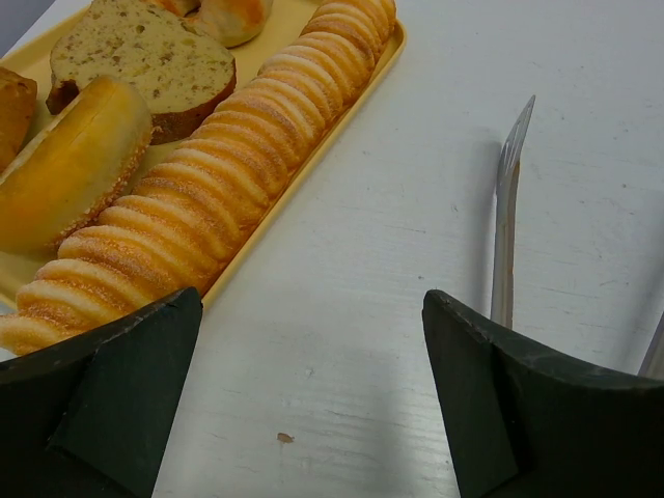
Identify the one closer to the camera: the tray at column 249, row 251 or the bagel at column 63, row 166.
bagel
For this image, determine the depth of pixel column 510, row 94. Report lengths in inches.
11.4
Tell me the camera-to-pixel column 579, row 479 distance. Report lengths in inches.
2.5
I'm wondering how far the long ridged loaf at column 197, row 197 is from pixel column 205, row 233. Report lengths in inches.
0.7
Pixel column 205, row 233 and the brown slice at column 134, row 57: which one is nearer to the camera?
pixel column 205, row 233
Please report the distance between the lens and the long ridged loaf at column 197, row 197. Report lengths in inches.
7.3
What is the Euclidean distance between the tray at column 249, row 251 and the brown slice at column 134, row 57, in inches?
5.7
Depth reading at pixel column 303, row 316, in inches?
7.8
